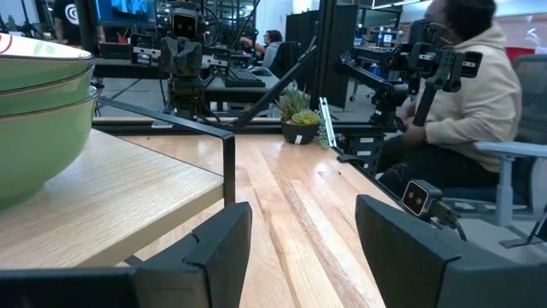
| the green bowl near [34, 111] horizontal side vs hand | Left |
| distance camera to the green bowl near [34, 111] | 12 cm |
| Hand cam up/down from the gripper axis for the green bowl near [34, 111] | Up |
